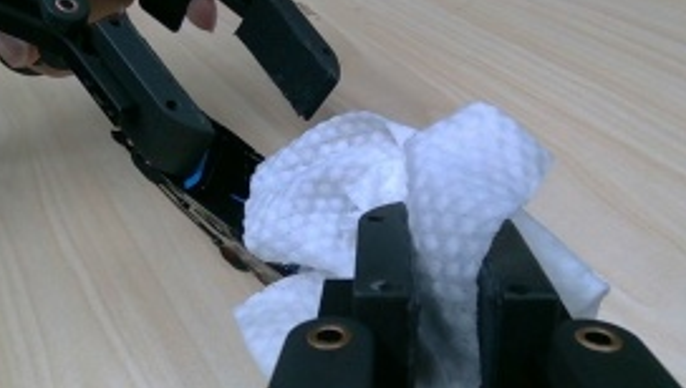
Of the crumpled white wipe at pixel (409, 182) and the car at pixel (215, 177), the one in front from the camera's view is the crumpled white wipe.
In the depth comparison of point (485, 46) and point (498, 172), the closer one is point (498, 172).
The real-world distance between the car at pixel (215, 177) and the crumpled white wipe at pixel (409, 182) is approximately 10.2 cm.
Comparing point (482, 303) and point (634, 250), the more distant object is point (634, 250).
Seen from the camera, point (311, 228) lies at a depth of 9.4 cm.
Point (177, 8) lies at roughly 21.6 cm from the camera.
